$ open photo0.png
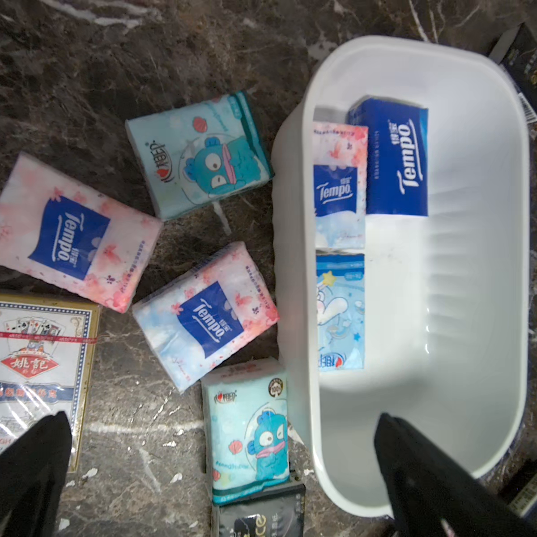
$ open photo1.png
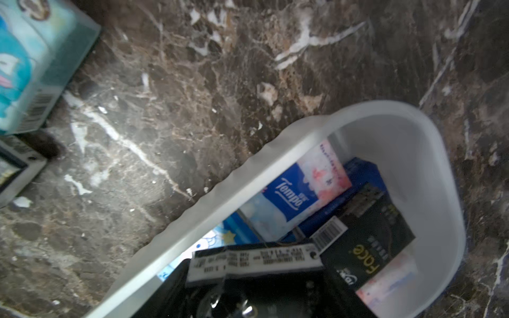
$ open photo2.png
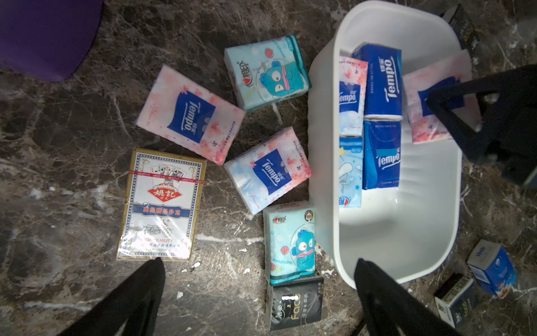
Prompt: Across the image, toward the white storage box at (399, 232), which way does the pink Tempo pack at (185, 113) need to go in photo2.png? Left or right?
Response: right

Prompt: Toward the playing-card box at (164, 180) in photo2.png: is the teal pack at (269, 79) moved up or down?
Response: down

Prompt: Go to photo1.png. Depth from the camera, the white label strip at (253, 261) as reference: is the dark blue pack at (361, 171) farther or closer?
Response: farther

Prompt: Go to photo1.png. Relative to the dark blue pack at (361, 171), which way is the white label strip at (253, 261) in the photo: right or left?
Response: left

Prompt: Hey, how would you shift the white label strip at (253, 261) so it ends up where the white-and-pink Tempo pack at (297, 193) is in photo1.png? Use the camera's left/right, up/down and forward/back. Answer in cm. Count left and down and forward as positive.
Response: [-3.0, -2.4, +3.6]

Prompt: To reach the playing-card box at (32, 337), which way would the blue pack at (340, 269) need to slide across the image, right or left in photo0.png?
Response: left

